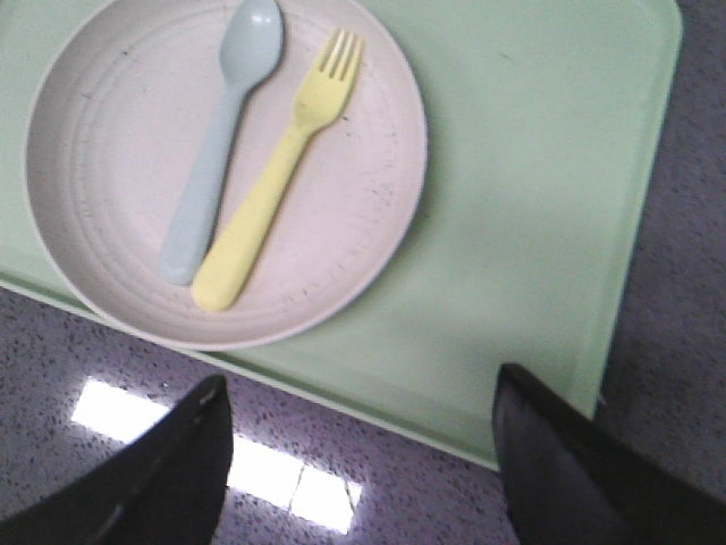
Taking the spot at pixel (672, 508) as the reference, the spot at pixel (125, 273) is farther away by 8.4 inches.
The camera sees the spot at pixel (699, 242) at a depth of 11.1 inches.
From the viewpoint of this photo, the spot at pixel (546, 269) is 11.0 inches away.
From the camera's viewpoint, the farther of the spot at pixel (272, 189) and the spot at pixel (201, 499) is the spot at pixel (272, 189).
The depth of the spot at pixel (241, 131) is 11.7 inches.
